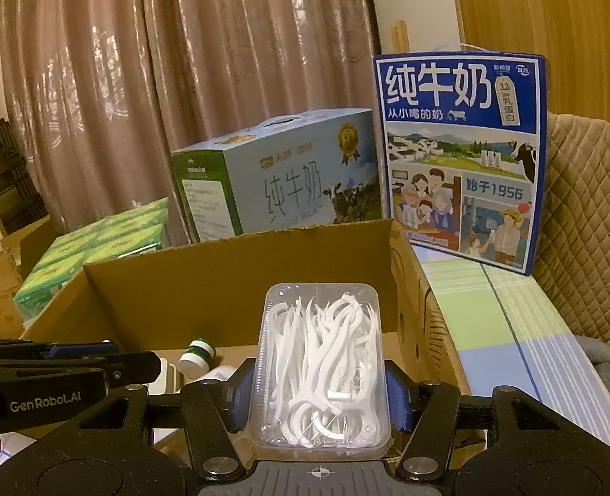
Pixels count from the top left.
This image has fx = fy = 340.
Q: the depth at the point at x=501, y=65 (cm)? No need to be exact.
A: ~30 centimetres.
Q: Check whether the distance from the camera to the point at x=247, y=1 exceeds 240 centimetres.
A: No.
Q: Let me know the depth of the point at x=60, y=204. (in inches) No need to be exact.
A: ~58 inches.
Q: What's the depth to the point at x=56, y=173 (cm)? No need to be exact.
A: ~139 centimetres.
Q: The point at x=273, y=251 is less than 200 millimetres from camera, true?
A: No.
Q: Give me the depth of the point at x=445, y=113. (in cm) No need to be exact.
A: ~37 centimetres.
